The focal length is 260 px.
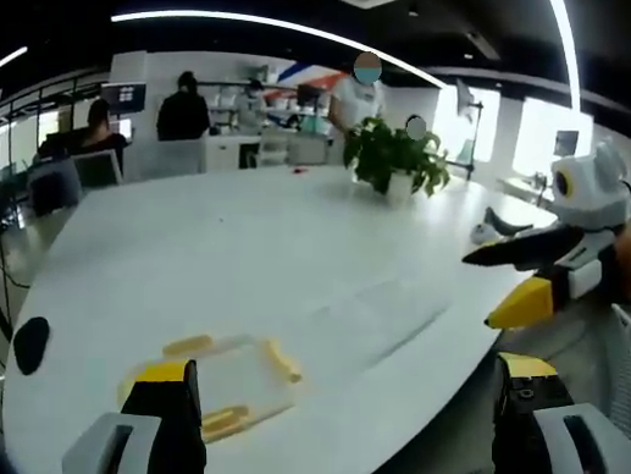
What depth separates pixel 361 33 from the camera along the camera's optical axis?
146.20 inches

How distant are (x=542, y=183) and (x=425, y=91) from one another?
3868 mm

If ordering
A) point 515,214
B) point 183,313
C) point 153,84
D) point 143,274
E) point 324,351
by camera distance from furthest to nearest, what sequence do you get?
point 153,84
point 515,214
point 143,274
point 183,313
point 324,351

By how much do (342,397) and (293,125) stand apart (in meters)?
4.485

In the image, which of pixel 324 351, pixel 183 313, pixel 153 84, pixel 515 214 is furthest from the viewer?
pixel 153 84

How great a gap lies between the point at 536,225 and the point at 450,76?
18.441 feet

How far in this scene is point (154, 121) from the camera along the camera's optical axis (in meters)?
3.771

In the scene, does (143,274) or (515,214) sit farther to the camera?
(515,214)

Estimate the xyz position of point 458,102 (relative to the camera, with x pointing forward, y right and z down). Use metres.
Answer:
(1.669, 1.126, -1.118)

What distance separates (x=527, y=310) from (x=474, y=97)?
2.420 metres

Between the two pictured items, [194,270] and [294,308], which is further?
[194,270]

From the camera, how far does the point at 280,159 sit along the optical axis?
3095 mm

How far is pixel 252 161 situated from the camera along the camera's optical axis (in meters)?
3.033

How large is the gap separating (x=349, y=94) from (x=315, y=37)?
4.042m

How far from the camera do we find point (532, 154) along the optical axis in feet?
11.938

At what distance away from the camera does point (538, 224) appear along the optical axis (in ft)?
3.065

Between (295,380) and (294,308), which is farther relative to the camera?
(294,308)

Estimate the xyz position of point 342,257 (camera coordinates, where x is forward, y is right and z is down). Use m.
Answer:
(0.499, 0.052, 0.039)

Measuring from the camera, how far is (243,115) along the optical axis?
3.595 metres

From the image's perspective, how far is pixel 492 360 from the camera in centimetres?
26.3

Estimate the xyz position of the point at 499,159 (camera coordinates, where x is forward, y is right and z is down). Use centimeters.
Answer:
(430.2, 385.0, -169.1)

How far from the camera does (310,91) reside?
3.731 m

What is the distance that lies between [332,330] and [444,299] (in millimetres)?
208
